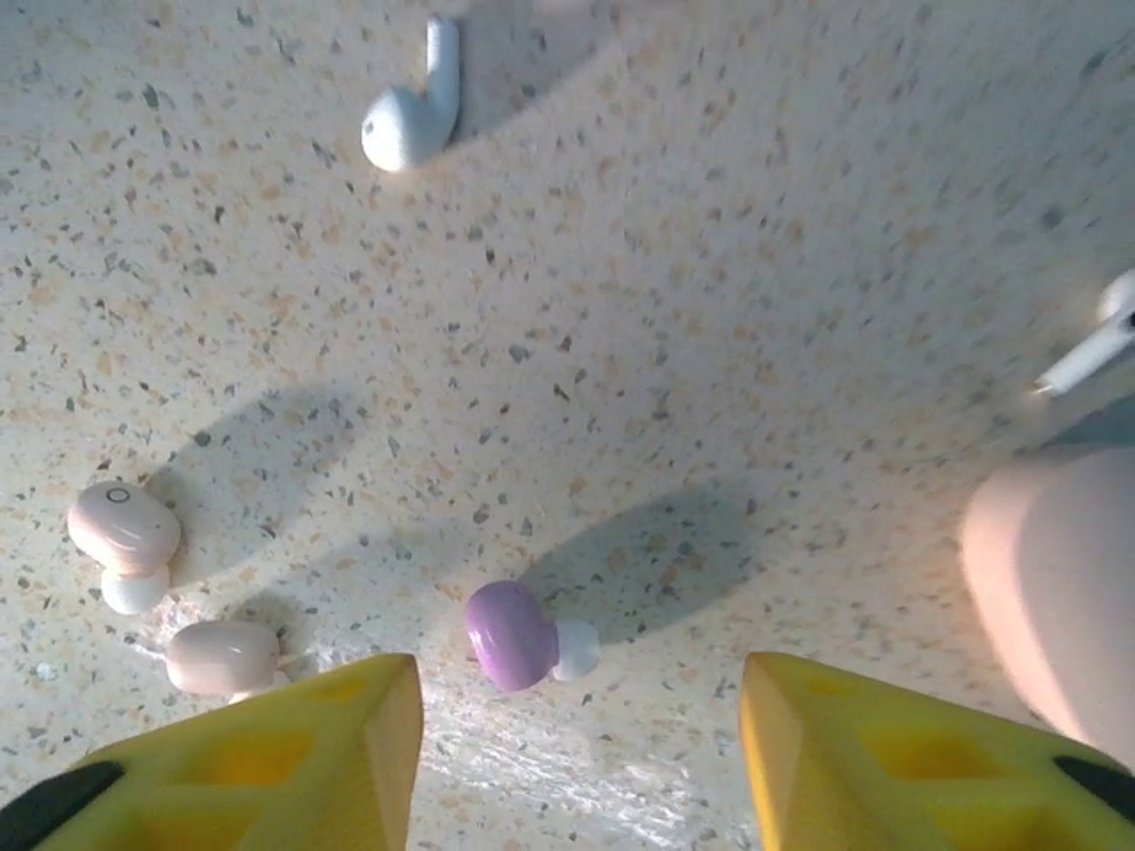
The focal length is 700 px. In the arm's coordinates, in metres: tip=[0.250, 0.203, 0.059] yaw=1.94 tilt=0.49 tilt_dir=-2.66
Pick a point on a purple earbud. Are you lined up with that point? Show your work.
Purple earbud: at (522, 648)
Where the gripper would land: (593, 606)
Gap right in the picture ≈ -0.013 m
Gap up in the picture ≈ -0.005 m
Picture right, in the arm's axes = (cos(yaw), sin(yaw)) = (cos(1.94), sin(1.94)) = (-0.361, 0.933)
Picture up, in the arm's axes = (-sin(yaw), cos(yaw)) = (-0.933, -0.361)
Move = gap right × picture right + gap up × picture up = -0.013 × (-0.361, 0.933) + (-0.005) × (-0.933, -0.361) = (0.009, -0.010) m
Target = tip + move = (0.250, 0.203) + (0.009, -0.010) = (0.259, 0.193) m
Length of the move = √(0.009² + (-0.010)²) = 0.013 m
Lined up (within 0.02 m)? 0.013 < 0.02, so yes
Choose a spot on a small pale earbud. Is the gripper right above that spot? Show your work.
Small pale earbud: at (116, 522)
Where the gripper would land: (593, 606)
Gap right in the picture ≈ -0.093 m
Gap up in the picture ≈ 0.019 m
Picture right, in the arm's axes = (cos(yaw), sin(yaw)) = (cos(1.94), sin(1.94)) = (-0.361, 0.933)
Picture up, in the arm's axes = (-sin(yaw), cos(yaw)) = (-0.933, -0.361)
Move = gap right × picture right + gap up × picture up = -0.093 × (-0.361, 0.933) + 0.019 × (-0.933, -0.361) = (0.016, -0.094) m
Target = tip + move = (0.250, 0.203) + (0.016, -0.094) = (0.266, 0.109) m
Length of the move = √(0.016² + (-0.094)²) = 0.095 m
Lined up (within 0.02 m)? 0.095 ≥ 0.02, so no
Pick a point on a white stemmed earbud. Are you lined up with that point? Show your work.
White stemmed earbud: at (408, 124)
Where the gripper would land: (593, 606)
Gap right in the picture ≈ -0.035 m
Gap up in the picture ≈ 0.096 m
Picture right, in the arm's axes = (cos(yaw), sin(yaw)) = (cos(1.94), sin(1.94)) = (-0.361, 0.933)
Picture up, in the arm's axes = (-sin(yaw), cos(yaw)) = (-0.933, -0.361)
Move = gap right × picture right + gap up × picture up = -0.035 × (-0.361, 0.933) + 0.096 × (-0.933, -0.361) = (-0.077, -0.067) m
Target = tip + move = (0.250, 0.203) + (-0.077, -0.067) = (0.173, 0.136) m
Length of the move = √((-0.077)² + (-0.067)²) = 0.102 m
Lined up (within 0.02 m)? 0.102 ≥ 0.02, so no
